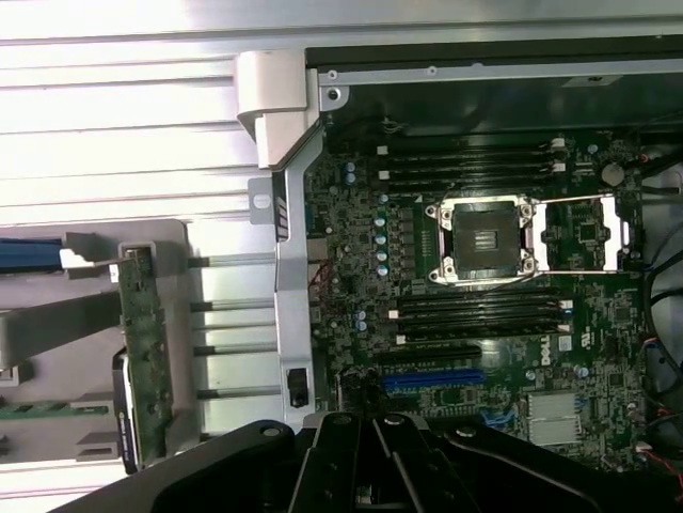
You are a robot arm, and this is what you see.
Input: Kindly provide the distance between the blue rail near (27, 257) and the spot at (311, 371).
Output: Best guess: 22.7 cm.
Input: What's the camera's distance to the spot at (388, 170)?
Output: About 34.9 cm from the camera.
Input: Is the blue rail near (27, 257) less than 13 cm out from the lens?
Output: no
